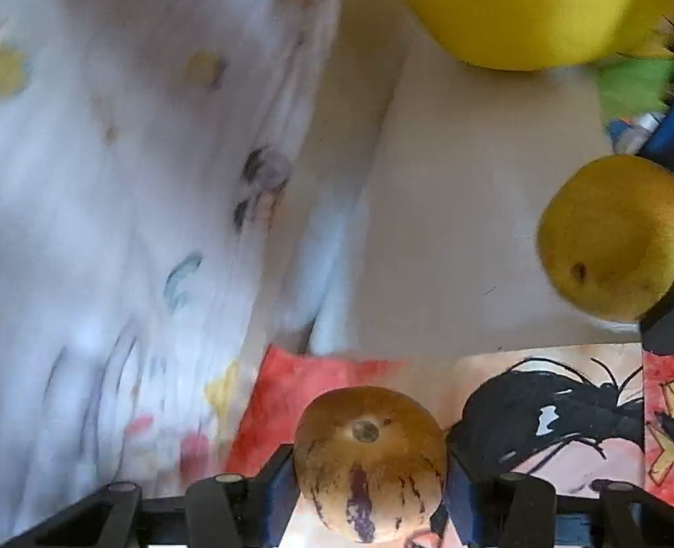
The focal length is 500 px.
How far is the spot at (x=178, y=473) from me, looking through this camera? 15.4 cm from the camera.
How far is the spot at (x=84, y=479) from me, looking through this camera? 11.1 cm from the camera.
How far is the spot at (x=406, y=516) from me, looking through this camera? 12.5 cm from the camera.
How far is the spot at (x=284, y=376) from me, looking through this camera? 22.1 cm from the camera.
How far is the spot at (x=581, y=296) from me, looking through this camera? 12.3 cm from the camera.
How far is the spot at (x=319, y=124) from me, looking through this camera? 28.6 cm from the camera.
